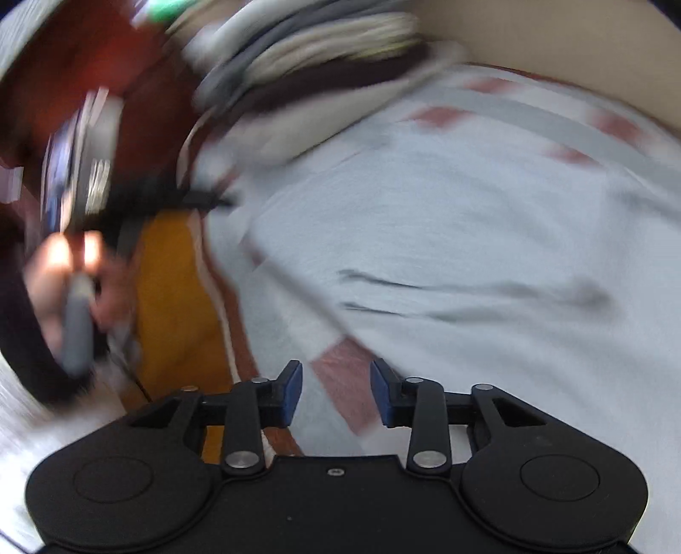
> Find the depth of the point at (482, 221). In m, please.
0.230
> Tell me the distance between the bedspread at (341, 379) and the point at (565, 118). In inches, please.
14.6
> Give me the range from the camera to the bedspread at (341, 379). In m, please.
0.215
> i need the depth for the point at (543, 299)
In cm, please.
17.5
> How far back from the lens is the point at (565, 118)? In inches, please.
9.8
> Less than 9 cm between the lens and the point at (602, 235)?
Nope.
